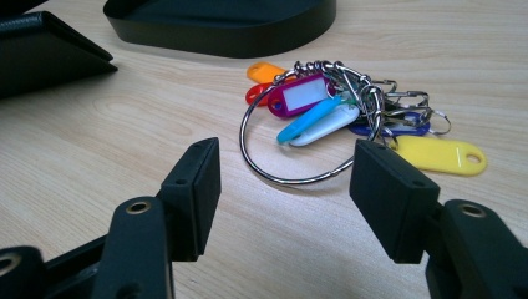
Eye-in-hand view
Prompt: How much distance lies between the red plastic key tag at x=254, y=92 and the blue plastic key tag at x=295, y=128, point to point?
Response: 5.9 cm

